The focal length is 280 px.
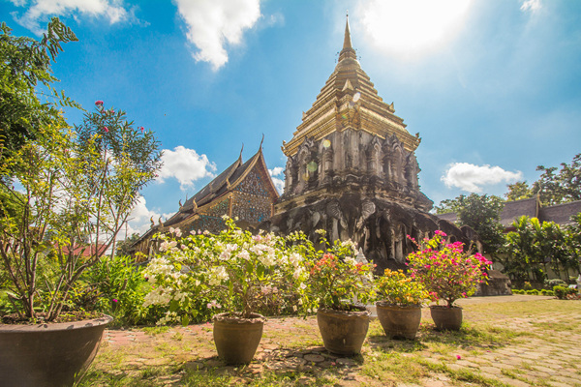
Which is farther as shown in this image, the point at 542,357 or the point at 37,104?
the point at 37,104

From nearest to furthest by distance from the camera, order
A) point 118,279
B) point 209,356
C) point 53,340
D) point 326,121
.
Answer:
point 53,340 < point 209,356 < point 118,279 < point 326,121

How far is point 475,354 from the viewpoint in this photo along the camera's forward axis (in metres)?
3.43

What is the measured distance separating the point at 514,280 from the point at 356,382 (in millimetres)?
22807

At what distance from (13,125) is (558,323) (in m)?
10.9

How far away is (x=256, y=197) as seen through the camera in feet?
48.5

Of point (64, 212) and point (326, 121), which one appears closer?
point (64, 212)

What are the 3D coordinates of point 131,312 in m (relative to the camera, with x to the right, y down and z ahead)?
(-2.79, 2.10, 4.98)

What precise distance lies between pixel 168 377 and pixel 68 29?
15.1 feet

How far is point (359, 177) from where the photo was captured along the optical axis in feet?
40.1

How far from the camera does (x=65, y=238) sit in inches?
106

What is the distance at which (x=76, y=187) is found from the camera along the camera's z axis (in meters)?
2.74

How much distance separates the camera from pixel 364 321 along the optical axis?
328 cm

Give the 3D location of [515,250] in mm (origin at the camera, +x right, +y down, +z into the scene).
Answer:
(15128, 3807, 19094)

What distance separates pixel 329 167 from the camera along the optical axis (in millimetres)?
13172

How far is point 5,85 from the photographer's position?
4207mm

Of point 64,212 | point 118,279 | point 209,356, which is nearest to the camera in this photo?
point 64,212

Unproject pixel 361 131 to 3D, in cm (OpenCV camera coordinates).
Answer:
(335, -294, 1336)

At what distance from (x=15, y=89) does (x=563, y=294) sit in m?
19.7

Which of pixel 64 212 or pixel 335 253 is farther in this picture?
pixel 335 253

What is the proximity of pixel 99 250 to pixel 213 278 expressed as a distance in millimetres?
1301

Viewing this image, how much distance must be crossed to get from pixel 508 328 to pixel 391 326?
2608 millimetres

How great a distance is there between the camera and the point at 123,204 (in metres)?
3.02
